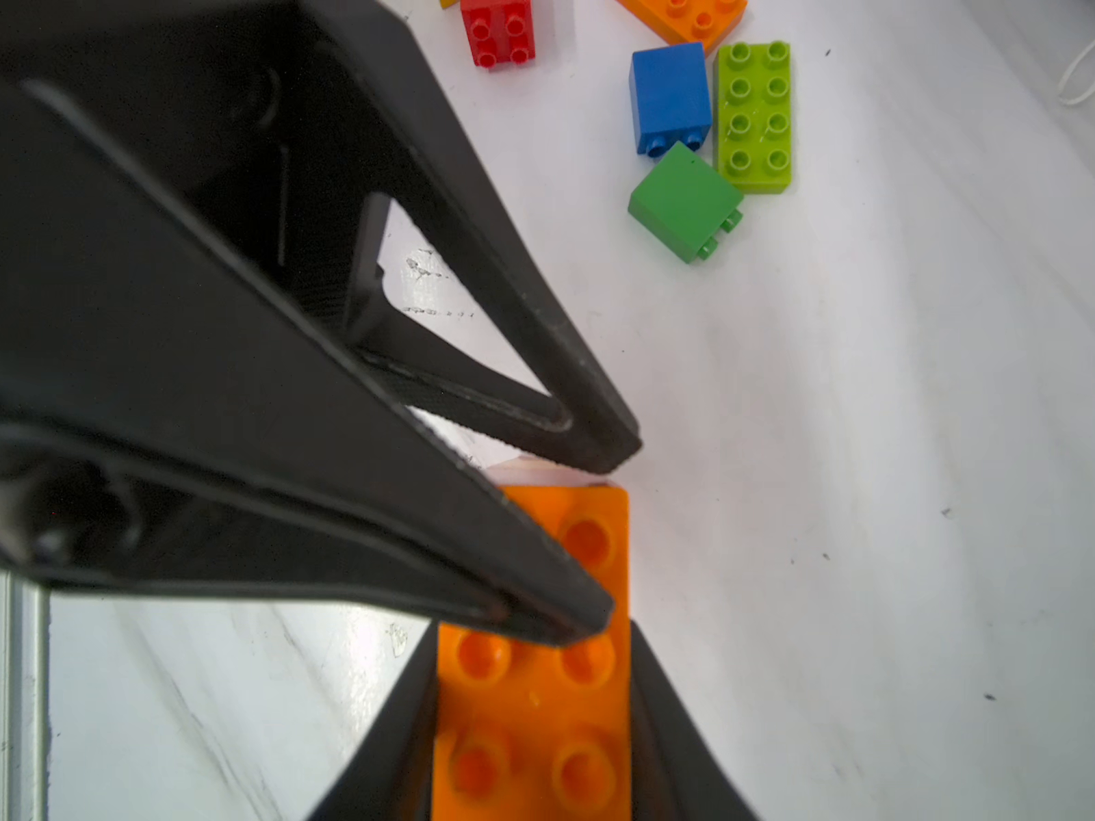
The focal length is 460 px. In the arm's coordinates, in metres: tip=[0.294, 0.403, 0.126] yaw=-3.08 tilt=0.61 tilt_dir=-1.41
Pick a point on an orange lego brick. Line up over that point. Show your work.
Orange lego brick: at (533, 725)
Going straight down, the gripper lands at: (532, 655)
Gap right in the image ~ 0.002 m
Gap up in the image ~ 0.001 m
Image right, in the arm's axes = (cos(yaw), sin(yaw)) = (cos(-3.08), sin(-3.08)) = (-0.998, -0.062)
Image up, in the arm's axes = (-sin(yaw), cos(yaw)) = (0.062, -0.998)
Move = gap right * image right + gap up * image up = 0.002 * (-0.998, -0.062) + 0.001 * (0.062, -0.998) = (-0.002, -0.001) m
Goal = tip + move = (0.294, 0.403) + (-0.002, -0.001) = (0.292, 0.402) m
Length of the move = sqrt((-0.002)**2 + (-0.001)**2) = 0.002 m
Lined up already (within 0.02 m)? 0.002 < 0.02, so yes
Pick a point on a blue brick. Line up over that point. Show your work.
Blue brick: at (670, 81)
Going straight down, the gripper lands at: (532, 655)
Gap right in the image ~ 0.055 m
Gap up in the image ~ 0.195 m
Image right, in the arm's axes = (cos(yaw), sin(yaw)) = (cos(-3.08), sin(-3.08)) = (-0.998, -0.062)
Image up, in the arm's axes = (-sin(yaw), cos(yaw)) = (0.062, -0.998)
Move = gap right * image right + gap up * image up = 0.055 * (-0.998, -0.062) + 0.195 * (0.062, -0.998) = (-0.043, -0.198) m
Goal = tip + move = (0.294, 0.403) + (-0.043, -0.198) = (0.251, 0.205) m
Length of the move = sqrt((-0.043)**2 + (-0.198)**2) = 0.203 m
Lined up already (within 0.02 m)? 0.203 >= 0.02, so no
